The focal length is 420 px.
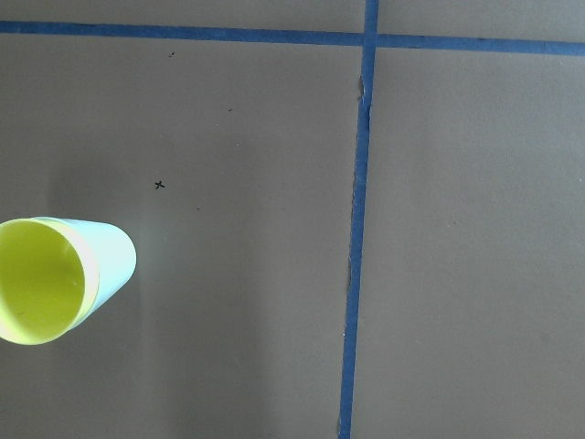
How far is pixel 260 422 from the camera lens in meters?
0.361

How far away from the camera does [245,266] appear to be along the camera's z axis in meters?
0.352

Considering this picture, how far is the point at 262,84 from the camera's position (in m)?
0.342

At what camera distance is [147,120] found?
34.6 cm

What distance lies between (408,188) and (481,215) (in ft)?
0.208

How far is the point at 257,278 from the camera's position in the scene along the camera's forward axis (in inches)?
13.89

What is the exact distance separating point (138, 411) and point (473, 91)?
0.386 meters

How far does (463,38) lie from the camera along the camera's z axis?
0.336 metres

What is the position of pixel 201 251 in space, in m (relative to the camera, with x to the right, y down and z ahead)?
(-0.077, 0.027, 0.352)

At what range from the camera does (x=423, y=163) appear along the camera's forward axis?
343 millimetres

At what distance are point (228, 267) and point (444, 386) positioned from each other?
207mm

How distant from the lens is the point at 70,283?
0.340 metres

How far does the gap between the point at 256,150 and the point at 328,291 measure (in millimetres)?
131

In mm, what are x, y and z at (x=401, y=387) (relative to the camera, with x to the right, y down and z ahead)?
(91, 142, 356)

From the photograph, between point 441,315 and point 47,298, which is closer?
point 47,298

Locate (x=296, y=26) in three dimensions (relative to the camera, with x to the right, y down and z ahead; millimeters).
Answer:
(2, -153, 339)

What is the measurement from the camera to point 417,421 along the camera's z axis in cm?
35.7

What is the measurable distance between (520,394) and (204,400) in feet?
0.875

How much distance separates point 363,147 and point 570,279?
202 mm

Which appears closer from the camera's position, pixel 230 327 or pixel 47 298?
pixel 47 298
